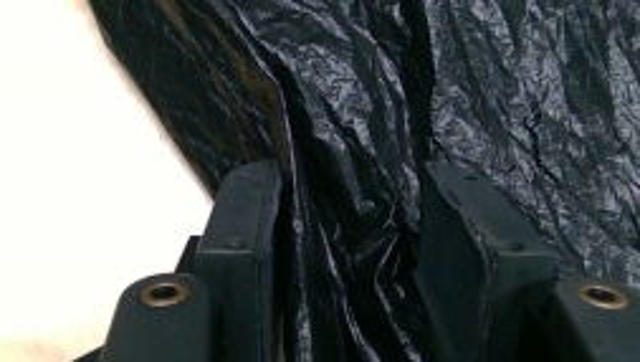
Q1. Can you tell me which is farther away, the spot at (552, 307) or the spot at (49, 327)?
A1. the spot at (49, 327)

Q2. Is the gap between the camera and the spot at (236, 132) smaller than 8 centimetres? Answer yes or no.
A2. no

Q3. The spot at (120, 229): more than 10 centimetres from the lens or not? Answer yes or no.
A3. yes

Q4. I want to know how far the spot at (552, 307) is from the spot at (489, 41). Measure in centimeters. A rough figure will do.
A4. about 11 centimetres

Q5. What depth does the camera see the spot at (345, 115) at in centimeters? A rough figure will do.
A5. about 13 centimetres

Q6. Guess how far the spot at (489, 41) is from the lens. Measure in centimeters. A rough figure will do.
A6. about 16 centimetres

